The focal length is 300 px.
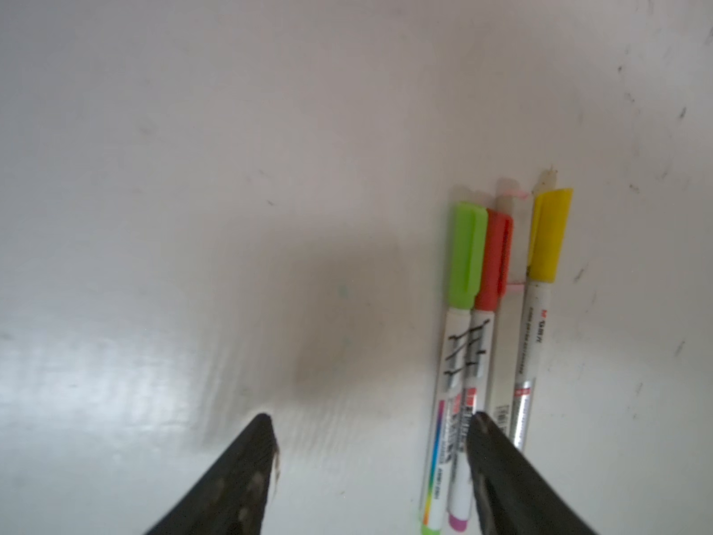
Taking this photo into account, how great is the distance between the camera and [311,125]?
108mm

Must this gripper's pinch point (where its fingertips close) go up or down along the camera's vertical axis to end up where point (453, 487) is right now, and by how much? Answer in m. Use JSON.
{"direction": "down", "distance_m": 0.055}

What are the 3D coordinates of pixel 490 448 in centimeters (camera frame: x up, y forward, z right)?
(-4.6, 8.1, 3.7)

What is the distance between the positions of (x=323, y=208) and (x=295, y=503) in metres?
0.112

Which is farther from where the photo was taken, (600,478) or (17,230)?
(600,478)

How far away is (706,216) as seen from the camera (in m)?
0.206

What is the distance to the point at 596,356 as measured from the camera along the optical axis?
0.593ft

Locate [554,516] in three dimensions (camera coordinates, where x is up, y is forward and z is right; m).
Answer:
(-0.047, 0.060, 0.040)

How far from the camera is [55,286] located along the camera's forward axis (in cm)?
9.0

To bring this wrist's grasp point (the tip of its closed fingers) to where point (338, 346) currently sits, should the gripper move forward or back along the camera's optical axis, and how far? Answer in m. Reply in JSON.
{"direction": "forward", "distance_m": 0.027}

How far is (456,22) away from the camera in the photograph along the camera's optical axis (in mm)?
123

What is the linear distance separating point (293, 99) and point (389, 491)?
0.527 ft

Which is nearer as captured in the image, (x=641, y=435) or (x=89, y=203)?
(x=89, y=203)

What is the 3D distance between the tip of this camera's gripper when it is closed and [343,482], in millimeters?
53

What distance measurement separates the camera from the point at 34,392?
9.1cm

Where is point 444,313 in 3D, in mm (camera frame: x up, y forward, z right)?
(-20, 138, 41)

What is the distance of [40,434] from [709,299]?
0.387m

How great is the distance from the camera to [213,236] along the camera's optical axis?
0.334 ft

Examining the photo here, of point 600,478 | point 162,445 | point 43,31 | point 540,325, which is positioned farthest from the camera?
point 600,478

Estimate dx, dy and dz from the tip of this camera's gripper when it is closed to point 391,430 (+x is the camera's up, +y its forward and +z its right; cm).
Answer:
(-1.9, 4.1, 1.3)

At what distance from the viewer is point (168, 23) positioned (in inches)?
3.57

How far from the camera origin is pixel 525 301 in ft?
0.498

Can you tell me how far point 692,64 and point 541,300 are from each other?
18.6 centimetres

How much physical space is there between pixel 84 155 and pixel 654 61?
279mm

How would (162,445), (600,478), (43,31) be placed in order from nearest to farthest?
(43,31)
(162,445)
(600,478)

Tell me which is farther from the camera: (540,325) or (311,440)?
(540,325)

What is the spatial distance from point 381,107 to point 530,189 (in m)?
0.087
